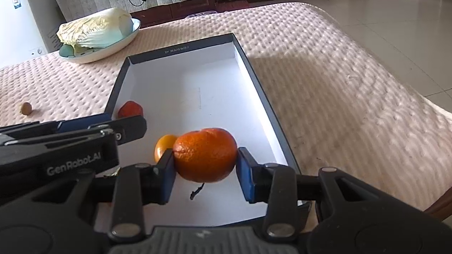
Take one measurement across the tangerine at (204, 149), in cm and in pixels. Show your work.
Actual size ≈ 2.7 cm
Opposite edges: (201, 130), (210, 182)
Size in the image = √((210 − 201)² + (182 − 130)²) = 53 px
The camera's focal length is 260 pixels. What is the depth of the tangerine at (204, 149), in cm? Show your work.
Distance from the camera = focal length × actual size / size in the image = 260 × 2.7 / 53 = 13.2 cm
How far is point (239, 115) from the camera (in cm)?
29.8
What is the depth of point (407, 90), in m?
0.269
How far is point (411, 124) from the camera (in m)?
0.217
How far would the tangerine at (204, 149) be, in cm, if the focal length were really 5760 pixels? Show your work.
Distance from the camera = focal length × actual size / size in the image = 5760 × 2.7 / 53 = 293.4 cm
